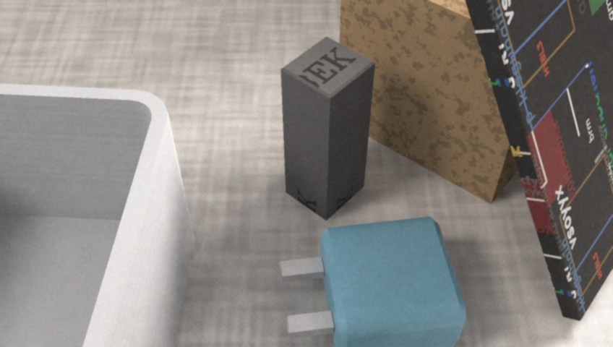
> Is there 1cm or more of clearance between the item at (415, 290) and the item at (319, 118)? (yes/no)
yes
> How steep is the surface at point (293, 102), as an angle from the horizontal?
about 90°
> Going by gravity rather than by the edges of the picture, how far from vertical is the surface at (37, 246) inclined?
about 90°
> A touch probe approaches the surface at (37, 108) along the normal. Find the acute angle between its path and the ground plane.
about 0°
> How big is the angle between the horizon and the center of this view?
about 49°
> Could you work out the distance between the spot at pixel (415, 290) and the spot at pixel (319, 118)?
about 7cm
